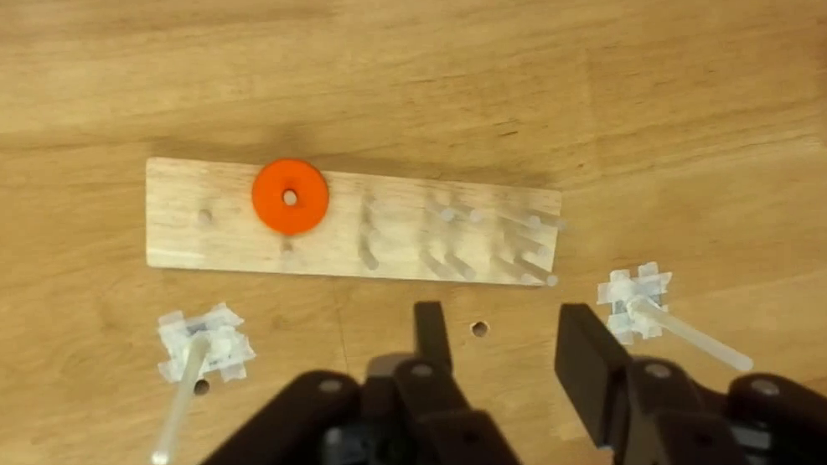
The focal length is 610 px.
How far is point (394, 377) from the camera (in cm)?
12.4
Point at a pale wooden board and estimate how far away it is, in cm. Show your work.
Location: (174, 240)
Edges: (145, 211), (558, 235)
Span in the image = √((558 - 145)² + (235 - 211)²) = 414 px
Physical span ≈ 21.5 cm
Distance from the camera = focal length · physical span / span in the image = 610 · 21.5 / 414 = 31.7 cm
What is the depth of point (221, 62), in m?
0.299
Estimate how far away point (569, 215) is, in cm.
35.3
